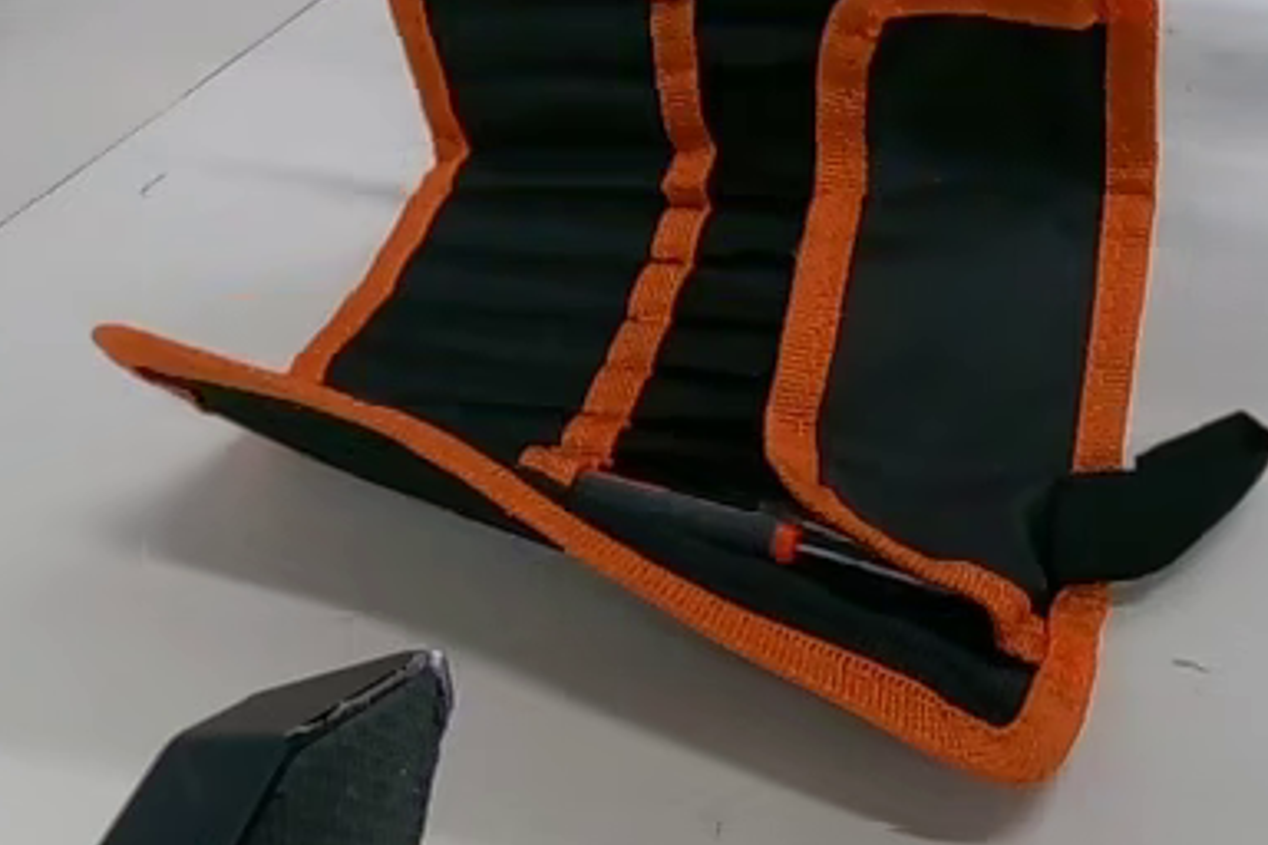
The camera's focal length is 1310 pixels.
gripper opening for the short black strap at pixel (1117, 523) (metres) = 0.019
